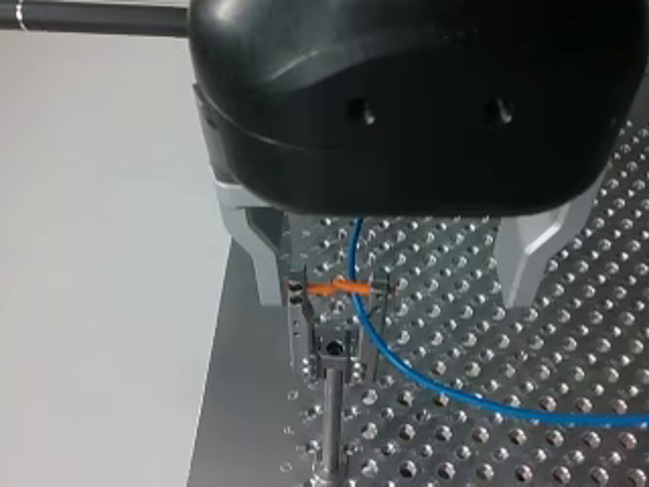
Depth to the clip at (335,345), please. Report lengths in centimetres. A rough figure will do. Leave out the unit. 23
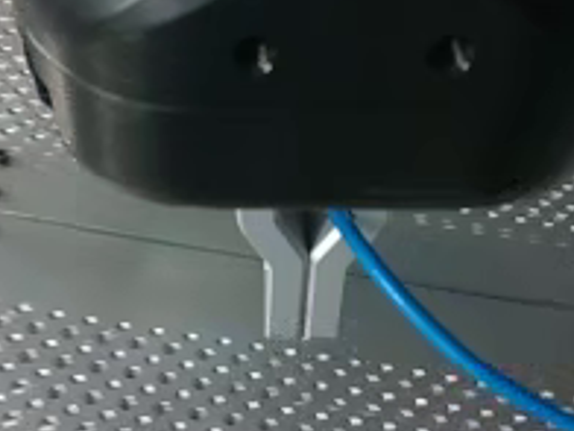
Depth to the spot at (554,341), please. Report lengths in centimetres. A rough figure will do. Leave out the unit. 58
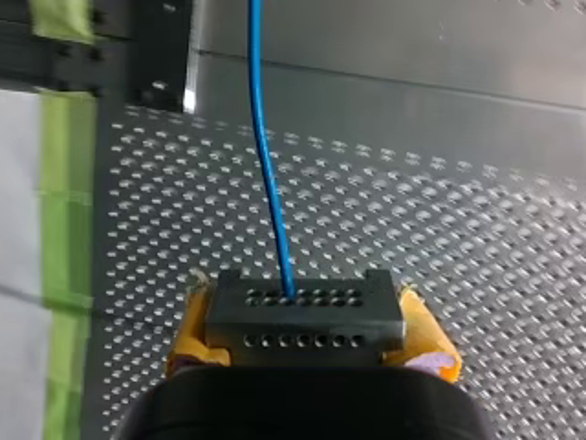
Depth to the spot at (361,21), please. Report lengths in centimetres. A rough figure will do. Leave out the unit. 42
